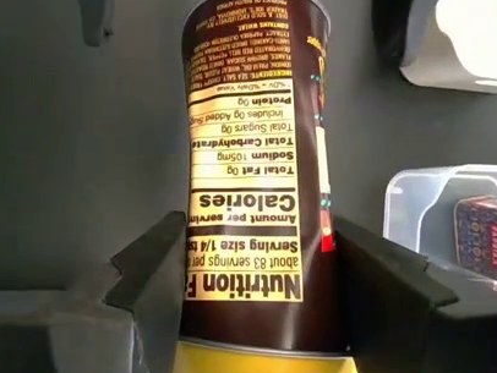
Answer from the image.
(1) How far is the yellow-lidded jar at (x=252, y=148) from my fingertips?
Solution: 24 millimeters
